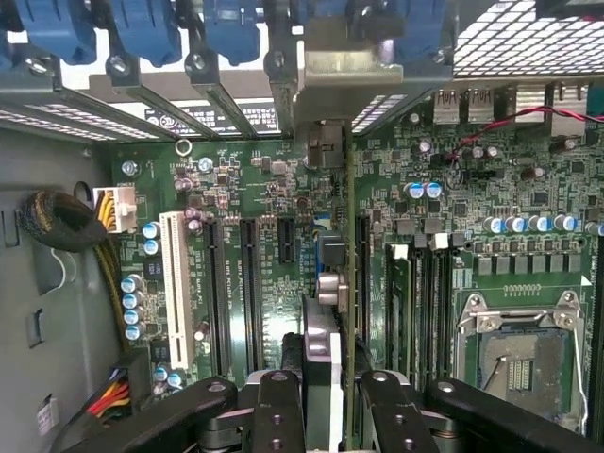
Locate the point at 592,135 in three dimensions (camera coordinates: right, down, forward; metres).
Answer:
(0.162, -0.053, 0.204)

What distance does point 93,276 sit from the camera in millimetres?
194

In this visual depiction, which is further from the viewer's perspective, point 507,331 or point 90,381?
point 507,331

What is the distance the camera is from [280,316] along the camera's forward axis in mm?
212

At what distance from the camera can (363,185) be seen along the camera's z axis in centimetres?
20.6

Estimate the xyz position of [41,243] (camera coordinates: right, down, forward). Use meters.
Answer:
(-0.111, 0.005, 0.157)

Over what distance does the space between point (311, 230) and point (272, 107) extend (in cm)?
8.5

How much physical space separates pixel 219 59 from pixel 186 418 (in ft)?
0.287

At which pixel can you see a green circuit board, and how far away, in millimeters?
(256, 184), 204 millimeters

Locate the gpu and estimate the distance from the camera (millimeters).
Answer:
(323,354), 117 millimeters

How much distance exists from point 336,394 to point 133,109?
0.116 meters

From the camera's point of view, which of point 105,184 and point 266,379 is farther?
point 105,184

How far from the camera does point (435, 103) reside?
7.29 inches

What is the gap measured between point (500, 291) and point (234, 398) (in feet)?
0.580

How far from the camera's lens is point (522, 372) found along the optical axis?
0.219 meters

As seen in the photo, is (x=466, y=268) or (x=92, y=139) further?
(x=466, y=268)

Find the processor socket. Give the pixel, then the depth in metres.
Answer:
(518, 357), 0.217 metres

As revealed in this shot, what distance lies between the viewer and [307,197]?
0.675 ft

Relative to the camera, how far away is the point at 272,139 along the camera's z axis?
20.3cm

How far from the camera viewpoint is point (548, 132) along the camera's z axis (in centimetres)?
17.8
